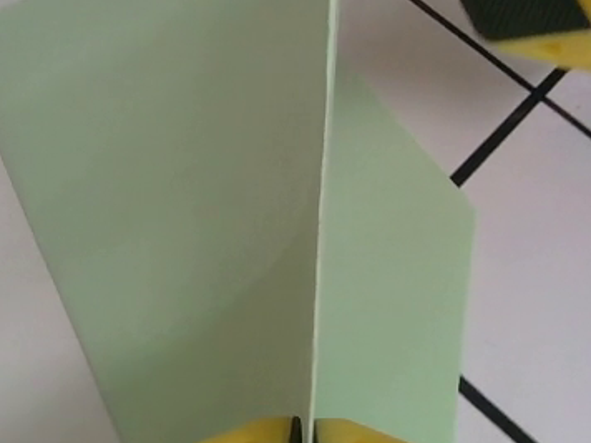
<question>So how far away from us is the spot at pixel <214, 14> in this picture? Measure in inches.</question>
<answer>The camera is 7.3 in from the spot at pixel <214, 14>.</answer>
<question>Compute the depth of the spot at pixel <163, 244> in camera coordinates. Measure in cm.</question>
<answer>Roughly 14.2 cm.</answer>
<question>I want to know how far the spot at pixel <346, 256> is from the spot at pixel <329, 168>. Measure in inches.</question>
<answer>Looks like 1.0 in.</answer>
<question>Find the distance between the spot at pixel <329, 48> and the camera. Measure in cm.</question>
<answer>Depth: 18.7 cm.</answer>
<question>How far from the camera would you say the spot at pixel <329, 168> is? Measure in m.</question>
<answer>The spot at pixel <329, 168> sits about 0.166 m away.</answer>
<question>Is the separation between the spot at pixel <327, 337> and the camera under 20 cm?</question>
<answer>Yes.</answer>
